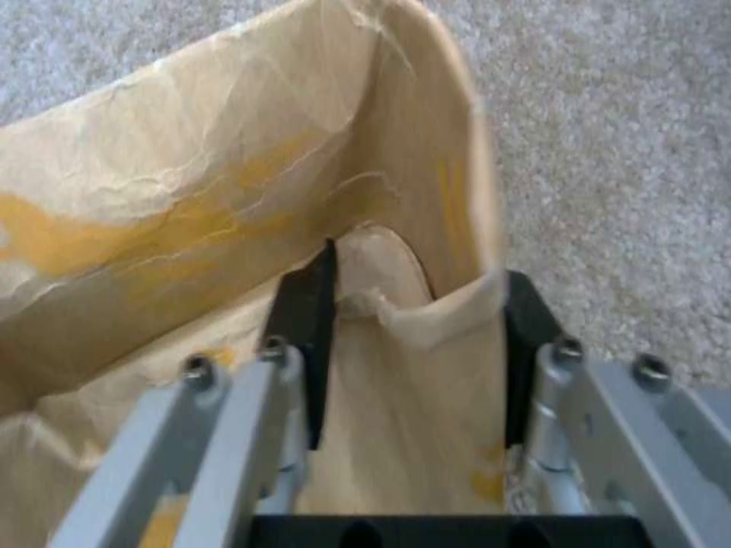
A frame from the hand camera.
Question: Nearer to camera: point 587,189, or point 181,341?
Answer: point 181,341

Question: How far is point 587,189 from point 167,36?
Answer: about 0.203 m

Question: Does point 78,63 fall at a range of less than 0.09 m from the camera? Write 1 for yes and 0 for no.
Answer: 0

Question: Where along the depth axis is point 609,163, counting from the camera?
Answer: about 0.150 m

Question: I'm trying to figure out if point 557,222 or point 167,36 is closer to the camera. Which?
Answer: point 557,222

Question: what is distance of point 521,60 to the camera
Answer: about 0.166 m

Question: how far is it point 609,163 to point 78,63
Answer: about 0.249 m

